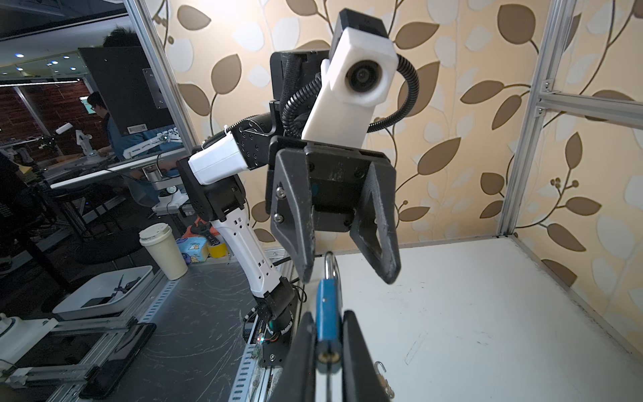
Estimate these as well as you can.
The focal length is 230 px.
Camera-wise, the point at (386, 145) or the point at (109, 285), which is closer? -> the point at (386, 145)
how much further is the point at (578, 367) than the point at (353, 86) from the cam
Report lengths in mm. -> 311 mm
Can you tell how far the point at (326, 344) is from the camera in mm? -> 74 mm
